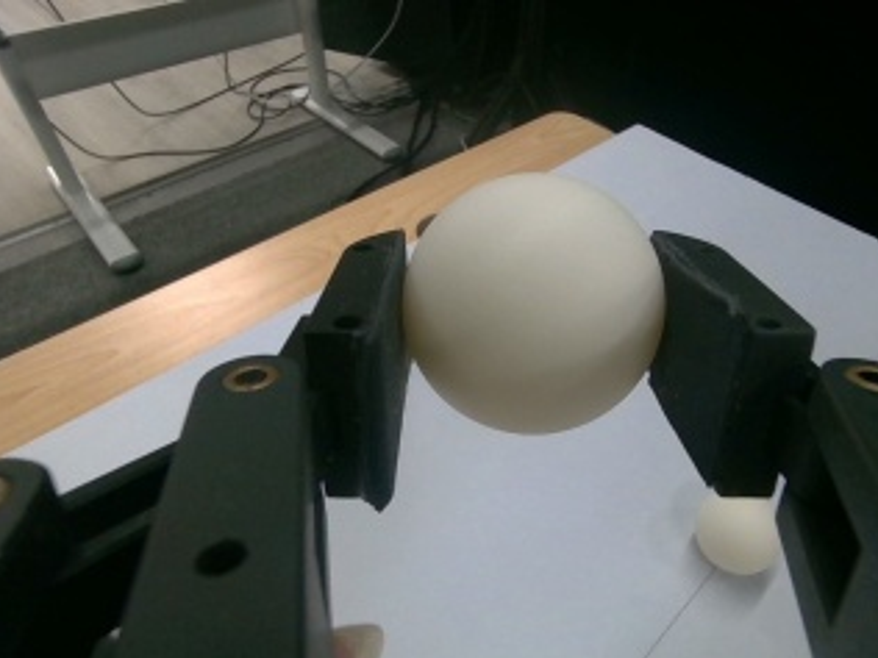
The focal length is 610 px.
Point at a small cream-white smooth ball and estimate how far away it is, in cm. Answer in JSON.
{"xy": [737, 534], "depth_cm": 27.8}
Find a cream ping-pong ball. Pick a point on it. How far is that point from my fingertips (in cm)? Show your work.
Where the fingertips would meet: at (515, 307), depth: about 10.8 cm
Cream ping-pong ball: at (532, 284), depth: about 9.6 cm
Forward = object depth - fingertip depth = 9.6 - 10.8 = -1.2 cm
Right of the fingertips: about 0.2 cm
Down from the fingertips: about -0.3 cm
Distance = sqrt(forward^2 + right^2 + down^2) = sqrt((-1.2)^2 + 0.2^2 + (-0.3)^2) = 1.3 cm
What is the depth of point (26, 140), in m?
1.84
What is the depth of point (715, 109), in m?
1.27
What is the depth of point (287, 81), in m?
2.20
